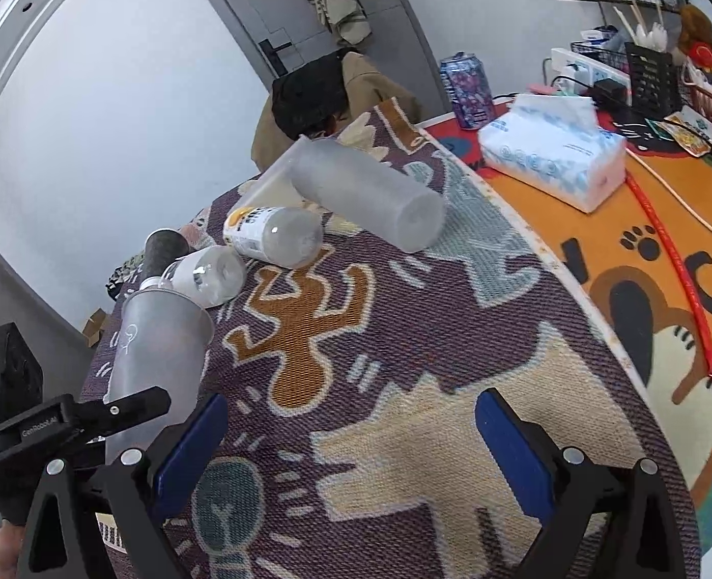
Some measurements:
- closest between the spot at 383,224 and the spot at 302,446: The spot at 302,446.
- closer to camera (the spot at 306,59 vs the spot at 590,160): The spot at 590,160.
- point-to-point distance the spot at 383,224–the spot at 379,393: 0.139 meters.
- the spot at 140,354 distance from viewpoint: 0.175 meters.
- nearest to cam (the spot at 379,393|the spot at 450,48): The spot at 379,393.
